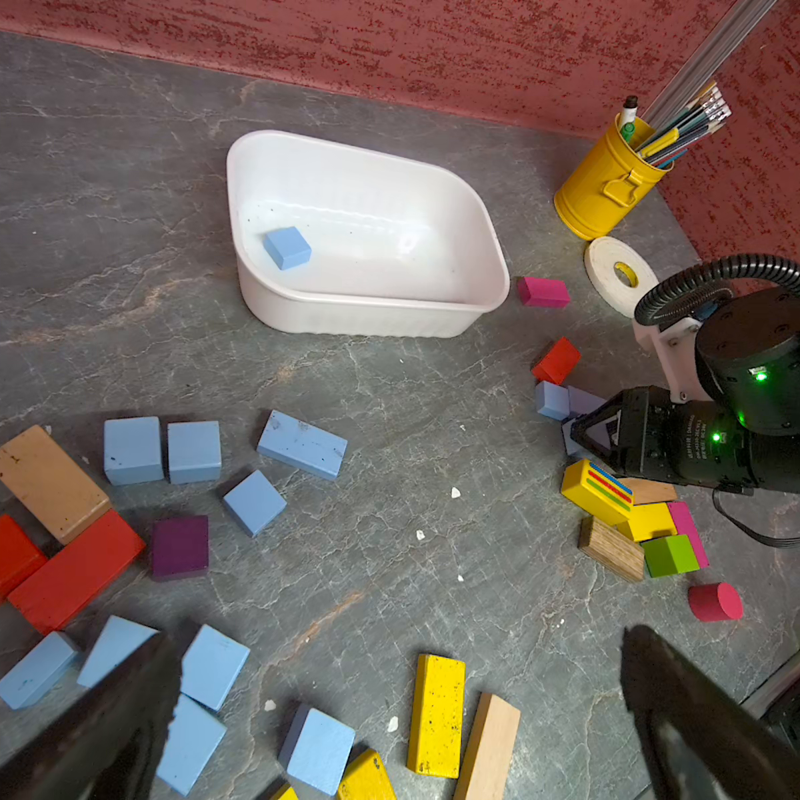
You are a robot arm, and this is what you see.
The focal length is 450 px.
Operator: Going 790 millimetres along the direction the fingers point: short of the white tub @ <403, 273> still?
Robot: No
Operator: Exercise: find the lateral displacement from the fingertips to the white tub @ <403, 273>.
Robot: 3 millimetres to the right
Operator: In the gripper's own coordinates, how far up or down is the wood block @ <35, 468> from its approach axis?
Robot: 56 millimetres down
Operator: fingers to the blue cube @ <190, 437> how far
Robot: About 235 millimetres
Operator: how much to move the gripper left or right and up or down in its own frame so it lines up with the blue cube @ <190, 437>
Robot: 134 millimetres to the left, 63 millimetres down
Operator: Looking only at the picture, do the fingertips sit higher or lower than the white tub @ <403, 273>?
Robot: Lower
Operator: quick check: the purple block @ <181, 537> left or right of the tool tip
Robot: Left
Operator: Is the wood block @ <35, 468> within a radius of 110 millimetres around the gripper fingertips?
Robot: No
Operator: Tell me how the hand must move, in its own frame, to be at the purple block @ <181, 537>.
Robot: 127 millimetres to the left, 98 millimetres down, 136 millimetres forward
